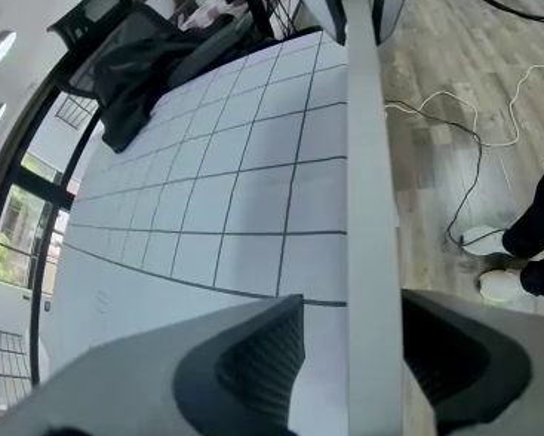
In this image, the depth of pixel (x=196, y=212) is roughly 27 centimeters.
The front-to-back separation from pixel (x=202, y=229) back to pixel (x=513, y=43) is 36 centimeters.
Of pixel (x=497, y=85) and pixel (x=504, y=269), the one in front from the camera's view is pixel (x=504, y=269).
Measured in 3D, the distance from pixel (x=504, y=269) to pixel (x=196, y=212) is 99 centimeters.
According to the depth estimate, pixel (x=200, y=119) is 35 centimeters from the camera.
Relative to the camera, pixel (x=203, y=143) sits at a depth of 32 centimeters.
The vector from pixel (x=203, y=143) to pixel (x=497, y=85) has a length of 143 centimeters.
